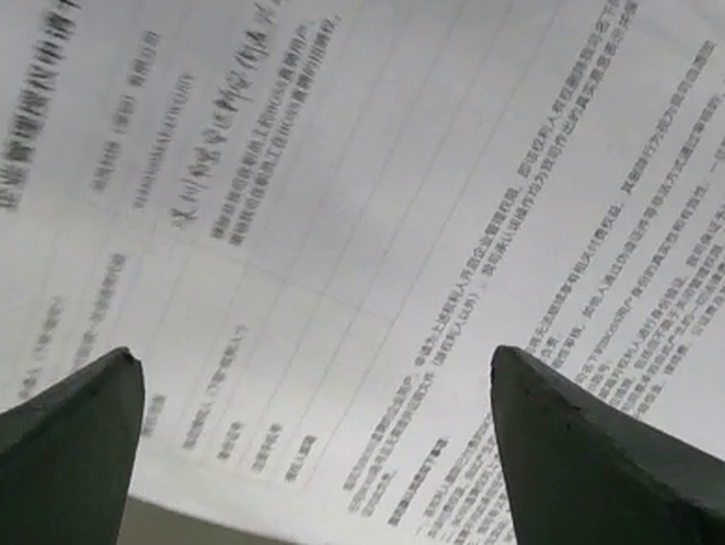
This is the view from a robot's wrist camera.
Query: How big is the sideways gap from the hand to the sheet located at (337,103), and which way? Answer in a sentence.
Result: My estimate is 0.2 inches to the right.
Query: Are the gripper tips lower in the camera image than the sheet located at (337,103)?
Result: Yes.
